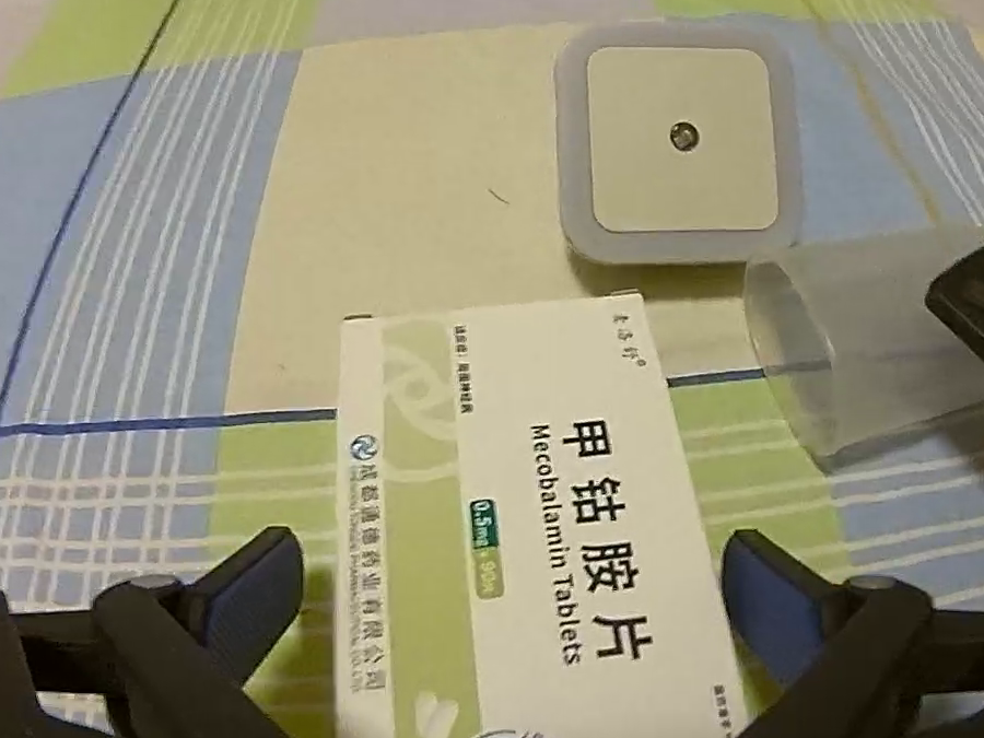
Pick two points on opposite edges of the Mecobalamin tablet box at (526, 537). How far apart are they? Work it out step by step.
Real size ≈ 6.8 cm
Edges: (342, 536), (706, 538)
Size in the image = √((706 - 342)² + (538 - 536)²) = 364 px
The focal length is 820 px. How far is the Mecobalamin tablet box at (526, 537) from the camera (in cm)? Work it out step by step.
Distance = focal length × real size / size in the image = 820 × 6.8 / 364 = 15.3 cm
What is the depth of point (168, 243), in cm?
23.4
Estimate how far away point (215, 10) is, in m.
0.32
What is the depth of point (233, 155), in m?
0.26
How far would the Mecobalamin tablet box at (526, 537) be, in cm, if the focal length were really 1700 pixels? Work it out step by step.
Distance = focal length × real size / size in the image = 1700 × 6.8 / 364 = 31.8 cm
